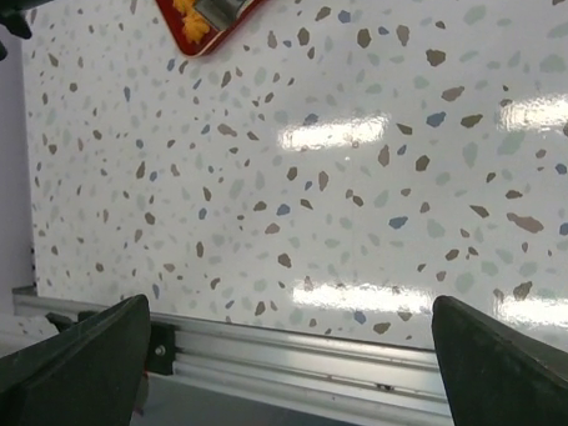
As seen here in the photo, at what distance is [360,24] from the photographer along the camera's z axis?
50.1 cm

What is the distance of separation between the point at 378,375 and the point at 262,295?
0.163 m

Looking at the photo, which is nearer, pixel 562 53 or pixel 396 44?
pixel 562 53

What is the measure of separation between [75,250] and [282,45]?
1.509ft

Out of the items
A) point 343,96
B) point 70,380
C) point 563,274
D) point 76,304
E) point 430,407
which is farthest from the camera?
point 76,304

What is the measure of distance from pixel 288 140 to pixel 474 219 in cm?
21.7

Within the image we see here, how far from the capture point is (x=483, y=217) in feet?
1.437

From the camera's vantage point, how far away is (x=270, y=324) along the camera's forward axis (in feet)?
1.869

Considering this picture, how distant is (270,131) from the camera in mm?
563

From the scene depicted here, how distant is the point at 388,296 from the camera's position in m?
0.489

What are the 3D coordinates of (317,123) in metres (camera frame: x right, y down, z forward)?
(0.036, -0.095, 0.530)

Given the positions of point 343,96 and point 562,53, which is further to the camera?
point 343,96

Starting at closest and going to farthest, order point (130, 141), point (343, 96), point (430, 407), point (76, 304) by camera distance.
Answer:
point (430, 407)
point (343, 96)
point (130, 141)
point (76, 304)

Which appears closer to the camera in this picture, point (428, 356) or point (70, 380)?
point (70, 380)

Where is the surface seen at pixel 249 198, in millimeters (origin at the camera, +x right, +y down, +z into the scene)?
(-41, -17, 582)

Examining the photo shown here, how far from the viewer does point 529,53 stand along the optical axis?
417mm

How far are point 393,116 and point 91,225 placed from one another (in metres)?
0.489

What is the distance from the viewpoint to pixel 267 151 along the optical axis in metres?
0.566

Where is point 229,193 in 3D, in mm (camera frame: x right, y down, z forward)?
(-66, -23, 599)

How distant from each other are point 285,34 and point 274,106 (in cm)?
7.8

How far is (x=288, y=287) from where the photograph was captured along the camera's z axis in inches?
21.81

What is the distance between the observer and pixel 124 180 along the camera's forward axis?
0.702 metres

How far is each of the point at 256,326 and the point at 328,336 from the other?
9.8 centimetres
